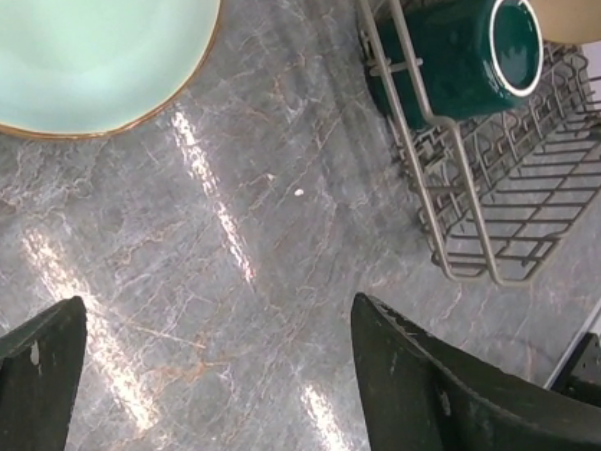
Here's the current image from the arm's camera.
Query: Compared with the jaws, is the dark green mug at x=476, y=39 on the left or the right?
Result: For the dark green mug at x=476, y=39, it's right.
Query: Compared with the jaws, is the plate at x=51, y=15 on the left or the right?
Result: For the plate at x=51, y=15, it's left.
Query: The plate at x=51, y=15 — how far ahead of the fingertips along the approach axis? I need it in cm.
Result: 17.5 centimetres from the fingertips.
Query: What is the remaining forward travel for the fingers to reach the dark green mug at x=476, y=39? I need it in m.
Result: Approx. 0.240 metres.
